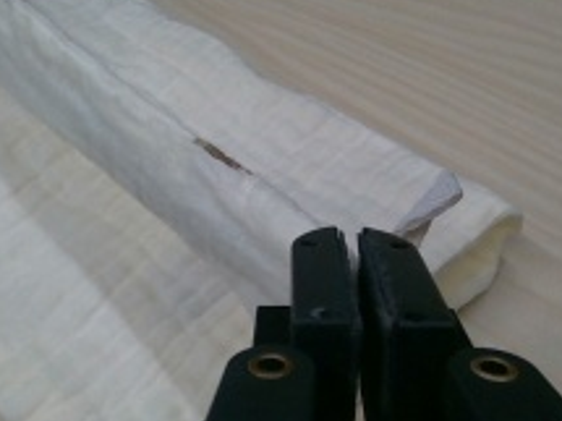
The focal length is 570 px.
Pixel (x=186, y=375) closer than 90 millimeters to the lens? (Y/N)
N
Camera-wise, pixel (x=550, y=286) or pixel (x=401, y=307), which is closer? Reply in plain English.
Closer: pixel (x=401, y=307)
which one closer to camera, pixel (x=338, y=320) or pixel (x=495, y=137)? Reply in plain English.
Pixel (x=338, y=320) is nearer.
I want to know how far pixel (x=197, y=273) is from the camera. Reply in plain English.
192 millimeters, roughly.
